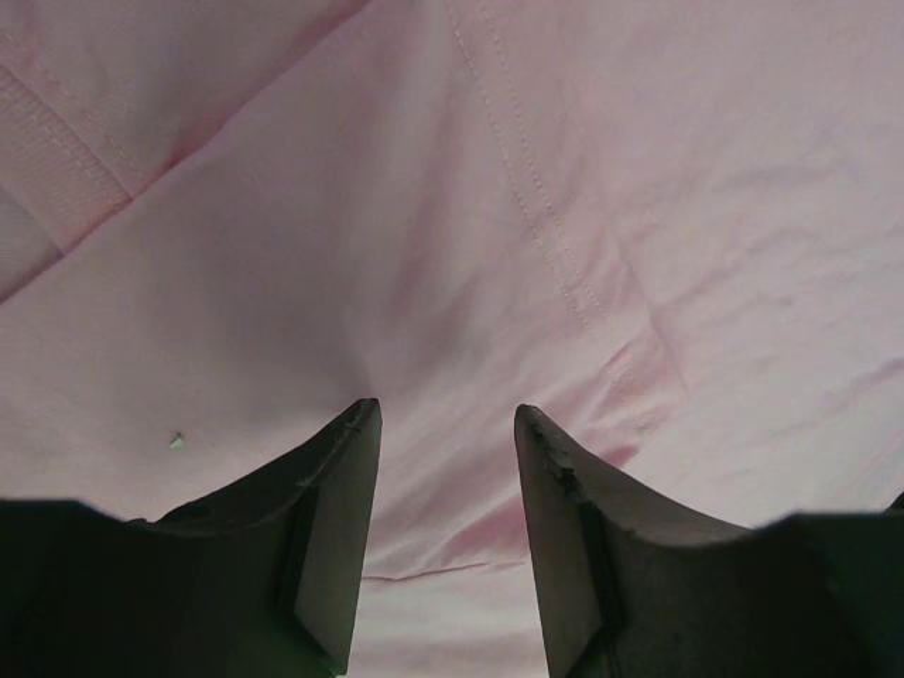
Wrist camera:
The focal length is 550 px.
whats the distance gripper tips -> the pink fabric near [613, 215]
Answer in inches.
3.1 inches

